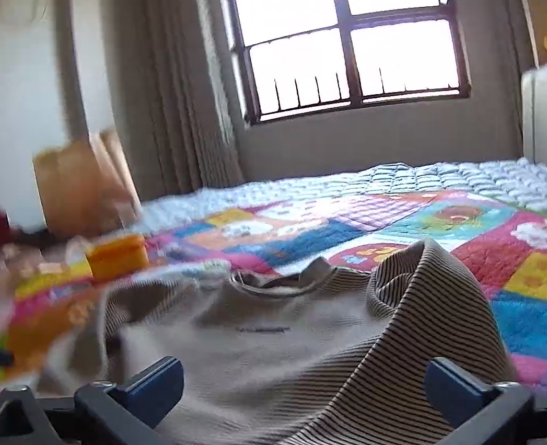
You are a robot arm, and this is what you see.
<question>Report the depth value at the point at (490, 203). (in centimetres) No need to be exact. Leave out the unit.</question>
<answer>68</answer>
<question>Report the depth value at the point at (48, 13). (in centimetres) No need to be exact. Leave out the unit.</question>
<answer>180</answer>
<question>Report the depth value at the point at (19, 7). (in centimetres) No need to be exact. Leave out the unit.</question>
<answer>161</answer>
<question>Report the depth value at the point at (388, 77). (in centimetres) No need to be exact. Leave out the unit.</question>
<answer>214</answer>
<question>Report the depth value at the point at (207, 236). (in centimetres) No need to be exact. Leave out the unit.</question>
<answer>87</answer>
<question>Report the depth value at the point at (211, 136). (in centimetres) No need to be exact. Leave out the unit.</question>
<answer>243</answer>
